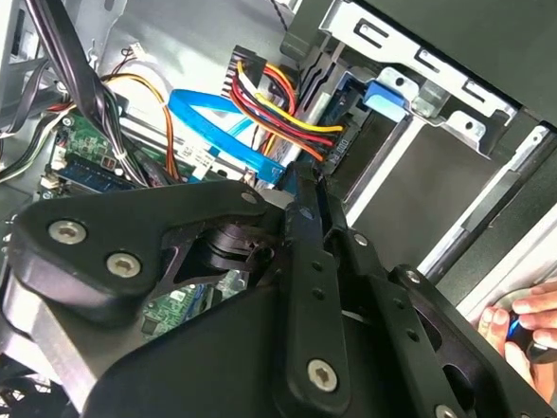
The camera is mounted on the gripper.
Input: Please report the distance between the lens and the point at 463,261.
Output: It's roughly 6.5 in from the lens.
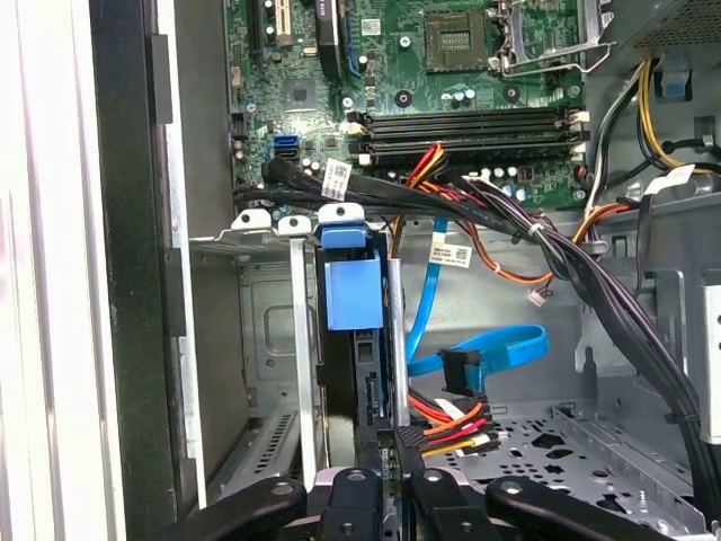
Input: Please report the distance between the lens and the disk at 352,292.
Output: It's roughly 6.7 in from the lens.
